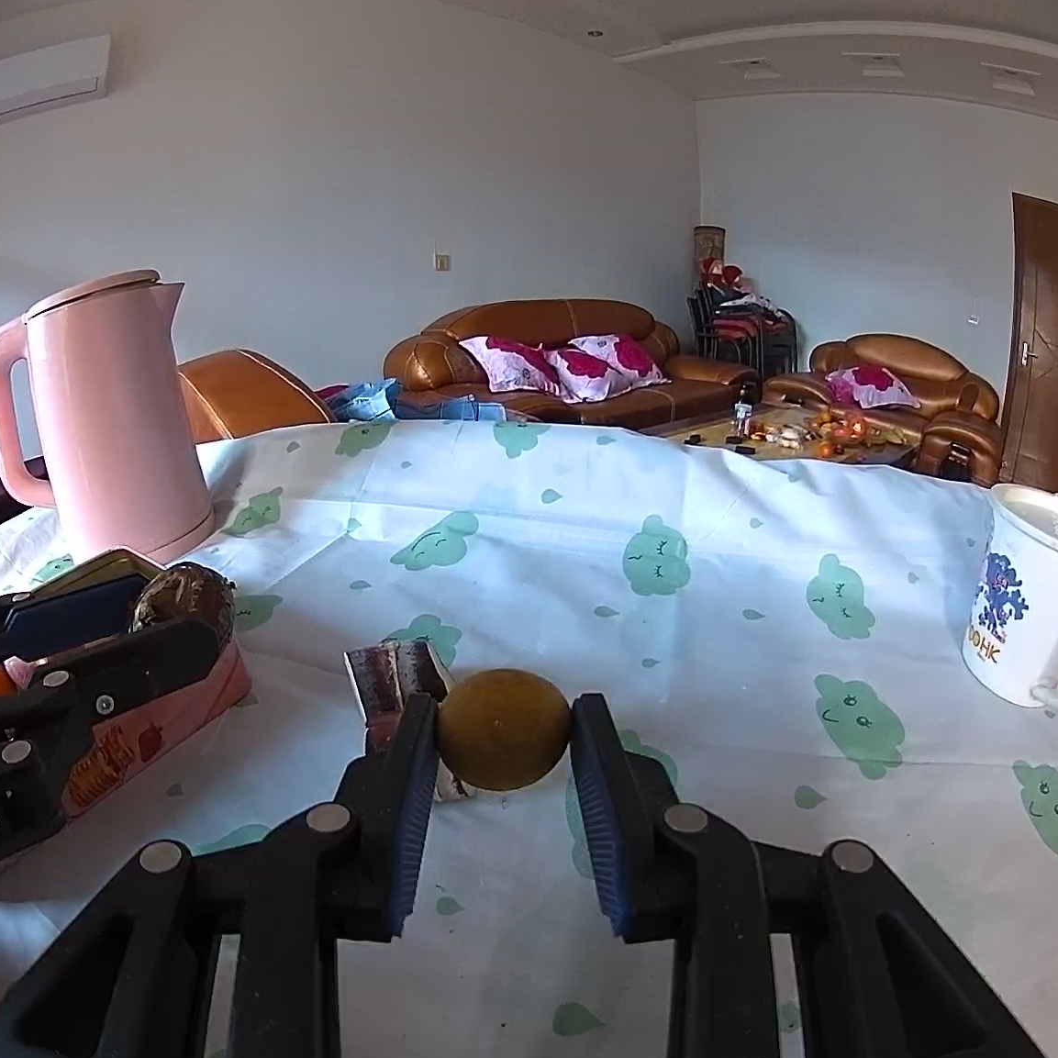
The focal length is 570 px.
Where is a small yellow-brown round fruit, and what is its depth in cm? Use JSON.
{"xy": [501, 721], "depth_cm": 10.8}
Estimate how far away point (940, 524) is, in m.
0.295
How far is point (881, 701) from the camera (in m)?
0.222
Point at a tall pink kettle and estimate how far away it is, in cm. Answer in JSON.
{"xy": [124, 469], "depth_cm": 35.1}
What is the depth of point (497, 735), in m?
0.107
